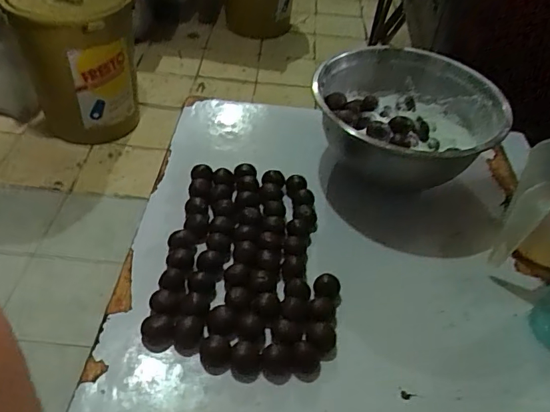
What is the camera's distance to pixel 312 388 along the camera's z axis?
54.9cm

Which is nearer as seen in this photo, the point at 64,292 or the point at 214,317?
the point at 214,317

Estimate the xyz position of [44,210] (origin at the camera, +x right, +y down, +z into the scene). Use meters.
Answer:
(-0.809, 0.015, 1.675)

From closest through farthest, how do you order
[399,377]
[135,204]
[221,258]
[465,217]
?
[399,377], [221,258], [465,217], [135,204]

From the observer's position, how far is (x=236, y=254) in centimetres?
65.9

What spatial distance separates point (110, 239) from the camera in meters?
1.565

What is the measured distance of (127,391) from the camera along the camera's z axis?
0.520 m

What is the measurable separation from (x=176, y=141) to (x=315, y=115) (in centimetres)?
25.9

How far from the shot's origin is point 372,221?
32.05 inches

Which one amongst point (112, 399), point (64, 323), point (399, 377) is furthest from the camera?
point (64, 323)

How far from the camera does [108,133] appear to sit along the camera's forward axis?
6.250 feet

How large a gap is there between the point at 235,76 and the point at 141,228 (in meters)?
2.038

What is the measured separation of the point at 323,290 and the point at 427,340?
0.147m

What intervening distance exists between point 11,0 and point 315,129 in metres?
1.267

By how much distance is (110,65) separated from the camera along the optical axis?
1.706 m

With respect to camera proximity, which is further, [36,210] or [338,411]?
[36,210]

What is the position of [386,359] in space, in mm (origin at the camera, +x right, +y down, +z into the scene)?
(137, 189, 586)

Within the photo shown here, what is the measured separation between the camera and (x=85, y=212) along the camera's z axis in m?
1.669

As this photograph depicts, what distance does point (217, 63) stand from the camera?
8.669 feet

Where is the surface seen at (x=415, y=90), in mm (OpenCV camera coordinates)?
(262, -216, 892)

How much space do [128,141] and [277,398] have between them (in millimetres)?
1604

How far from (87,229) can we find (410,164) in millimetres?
1226

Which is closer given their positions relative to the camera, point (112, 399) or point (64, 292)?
point (112, 399)
